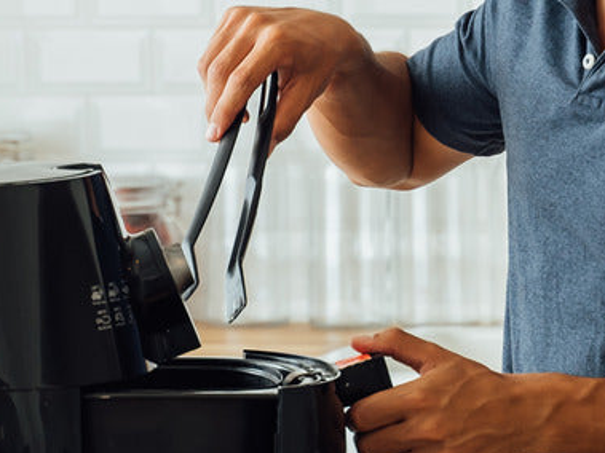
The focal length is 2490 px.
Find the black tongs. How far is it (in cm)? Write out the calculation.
Location: (248, 195)
Edges: (229, 319), (270, 74)
Span in pixels = sqrt((270 - 229)^2 + (319 - 74)^2) = 248 px
True span ≈ 18.1 cm
Depth = focal length * true span / span in pixels = 2490 * 18.1 / 248 = 181.7 cm
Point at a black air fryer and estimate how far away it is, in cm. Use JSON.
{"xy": [24, 409], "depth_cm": 172.4}
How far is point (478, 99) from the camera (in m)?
2.438
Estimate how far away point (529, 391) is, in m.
1.896
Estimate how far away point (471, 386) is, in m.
1.870
